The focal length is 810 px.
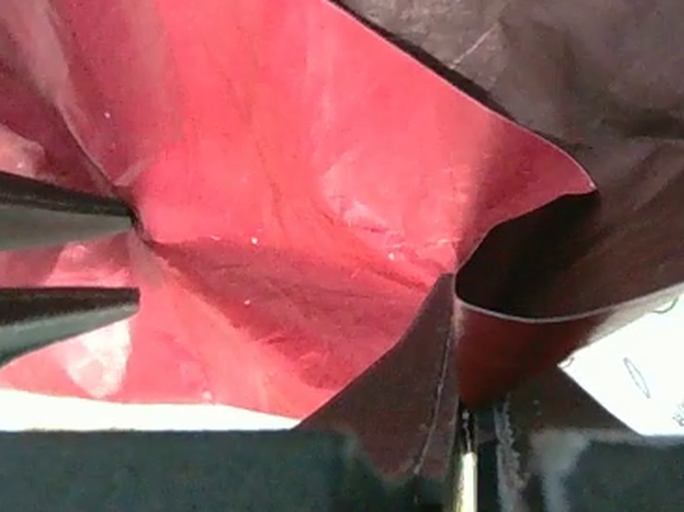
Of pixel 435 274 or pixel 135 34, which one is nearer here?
pixel 435 274

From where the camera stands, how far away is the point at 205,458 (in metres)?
0.04

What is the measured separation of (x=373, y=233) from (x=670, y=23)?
7.2 centimetres

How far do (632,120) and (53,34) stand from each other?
0.14 meters

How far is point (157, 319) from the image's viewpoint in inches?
8.51

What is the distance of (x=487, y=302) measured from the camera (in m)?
0.14

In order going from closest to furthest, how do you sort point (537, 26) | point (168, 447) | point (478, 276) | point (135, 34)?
1. point (168, 447)
2. point (537, 26)
3. point (478, 276)
4. point (135, 34)

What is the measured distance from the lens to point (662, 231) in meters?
0.12

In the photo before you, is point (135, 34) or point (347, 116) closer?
point (347, 116)

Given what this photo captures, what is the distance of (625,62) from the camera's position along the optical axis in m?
0.12

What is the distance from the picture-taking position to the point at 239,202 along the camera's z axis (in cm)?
18.8

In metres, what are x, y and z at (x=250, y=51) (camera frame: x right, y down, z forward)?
(-0.018, -0.042, 0.168)

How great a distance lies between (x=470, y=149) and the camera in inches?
5.57

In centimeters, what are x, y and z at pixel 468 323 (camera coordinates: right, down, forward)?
(1.9, 1.0, 11.9)

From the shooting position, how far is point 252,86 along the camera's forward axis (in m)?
0.17

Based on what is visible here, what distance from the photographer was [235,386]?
210mm

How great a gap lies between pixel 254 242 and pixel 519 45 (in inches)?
3.30

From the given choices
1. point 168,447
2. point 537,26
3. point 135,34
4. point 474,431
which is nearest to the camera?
point 168,447

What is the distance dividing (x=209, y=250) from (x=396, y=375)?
0.11 m

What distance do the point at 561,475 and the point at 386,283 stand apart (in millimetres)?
137

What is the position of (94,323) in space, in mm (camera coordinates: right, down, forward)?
(-57, 15, 203)

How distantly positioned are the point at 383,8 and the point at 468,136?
28 mm

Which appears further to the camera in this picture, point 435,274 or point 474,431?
point 435,274
